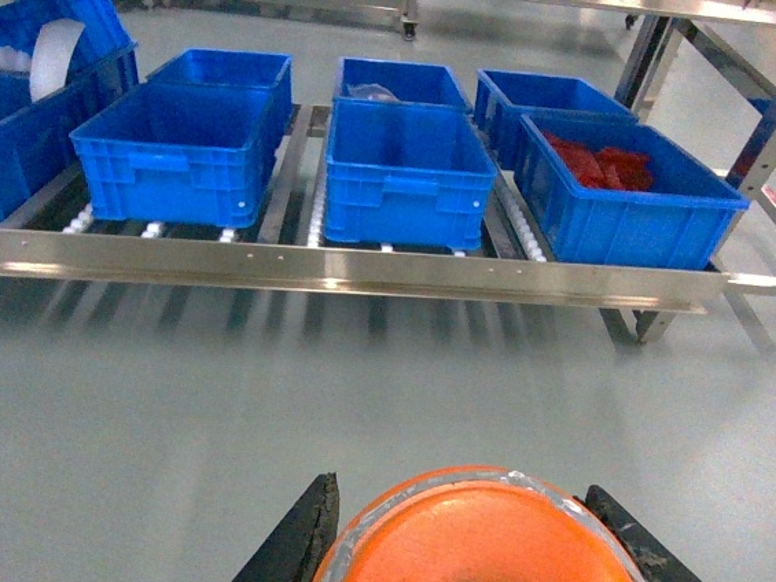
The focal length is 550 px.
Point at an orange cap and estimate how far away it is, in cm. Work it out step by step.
Location: (478, 563)
Opposite edges: (323, 562), (631, 562)
Apparent span = 631 - 323 = 308 px
Physical span ≈ 3.9 cm
Depth = focal length × physical span / apparent span = 550 × 3.9 / 308 = 7.0 cm
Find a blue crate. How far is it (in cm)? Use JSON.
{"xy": [670, 225], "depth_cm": 108.5}
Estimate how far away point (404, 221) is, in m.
1.089
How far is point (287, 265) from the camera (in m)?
1.064
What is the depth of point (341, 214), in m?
1.073
